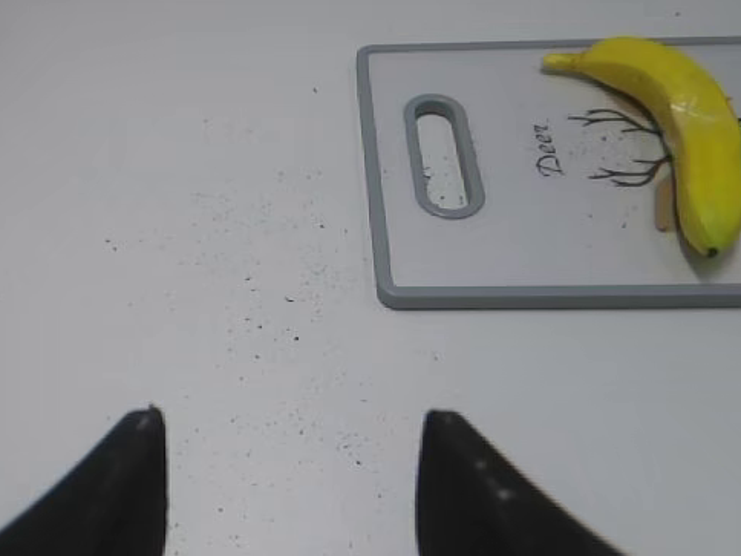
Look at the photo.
The depth of the cutting board at (554,216) is 43.1 cm.
Centering the tool tip on the cutting board at (554,216) calls for a sideways translation of 15.4 cm right.
